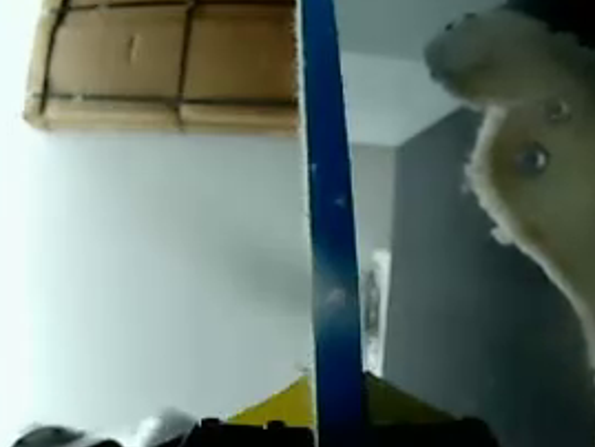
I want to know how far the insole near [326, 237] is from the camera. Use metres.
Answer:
about 0.084 metres
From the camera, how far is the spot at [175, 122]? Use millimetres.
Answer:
about 1455 millimetres
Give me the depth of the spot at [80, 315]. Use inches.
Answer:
about 59.9 inches
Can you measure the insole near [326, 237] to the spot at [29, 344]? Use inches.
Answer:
about 71.5 inches
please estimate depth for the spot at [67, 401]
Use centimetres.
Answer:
about 151.5 centimetres
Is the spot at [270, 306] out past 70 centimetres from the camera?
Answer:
yep
